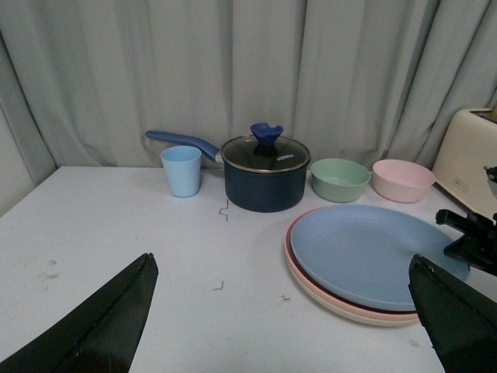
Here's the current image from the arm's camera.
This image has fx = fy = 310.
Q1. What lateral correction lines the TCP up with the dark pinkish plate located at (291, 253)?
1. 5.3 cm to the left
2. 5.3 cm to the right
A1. 2. 5.3 cm to the right

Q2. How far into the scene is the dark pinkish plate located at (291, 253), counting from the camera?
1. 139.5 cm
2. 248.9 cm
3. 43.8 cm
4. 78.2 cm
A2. 3. 43.8 cm

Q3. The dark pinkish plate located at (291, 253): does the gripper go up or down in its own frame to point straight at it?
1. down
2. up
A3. 1. down

